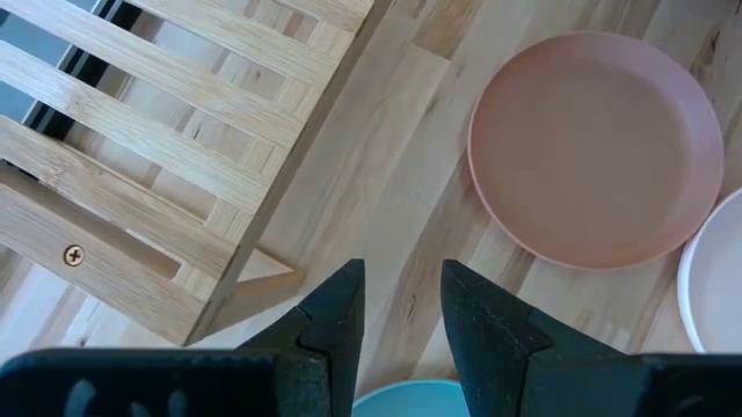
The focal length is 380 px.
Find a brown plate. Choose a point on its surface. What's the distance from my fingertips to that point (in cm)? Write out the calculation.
Where the fingertips would meet: pixel (408, 277), depth ~ 11.0 cm
Brown plate: pixel (596, 145), depth ~ 30.4 cm
Ahead = object depth - fingertip depth = 30.4 - 11.0 = 19.4 cm
Right of the fingertips ~ 17.2 cm
Down from the fingertips ~ -7.3 cm
Distance = sqrt(ahead**2 + right**2 + down**2) = sqrt(19.4**2 + 17.2**2 + (-7.3)**2) = 26.9 cm
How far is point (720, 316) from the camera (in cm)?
28.2
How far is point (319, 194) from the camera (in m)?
0.31
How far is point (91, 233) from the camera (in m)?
0.14
